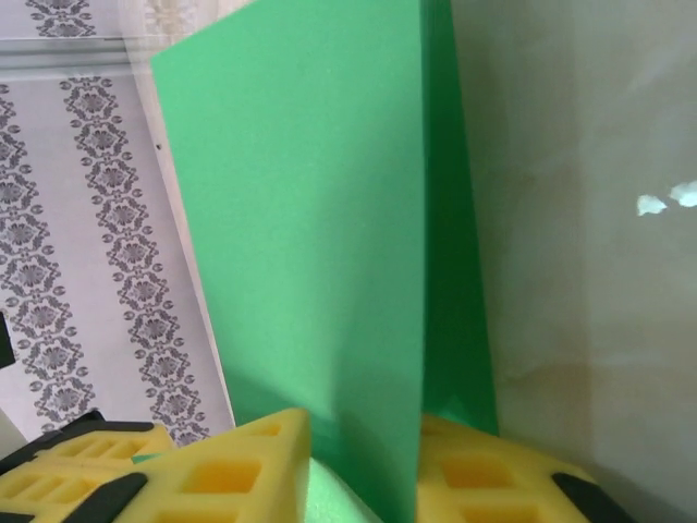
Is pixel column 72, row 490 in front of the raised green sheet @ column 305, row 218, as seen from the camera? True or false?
false
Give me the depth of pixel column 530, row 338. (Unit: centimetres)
8.0
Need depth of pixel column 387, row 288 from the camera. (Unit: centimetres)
6.9
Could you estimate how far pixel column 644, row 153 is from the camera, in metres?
0.055
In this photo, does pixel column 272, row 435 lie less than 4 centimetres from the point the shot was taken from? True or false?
false
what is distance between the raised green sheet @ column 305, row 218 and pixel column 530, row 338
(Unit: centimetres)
4.8
